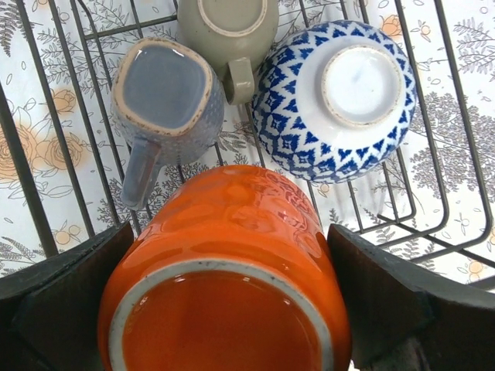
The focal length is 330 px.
(1) Should the photographer's focus distance for the orange mug at (x=221, y=301) be set nearer or farther compared with that for the grey-blue cup at (x=167, y=90)?
Solution: Nearer
(2) Moving the blue-and-white patterned bowl at (x=335, y=97) the greatest distance sideways to touch a side border, which border, left or right, would it touch?
Solution: Left
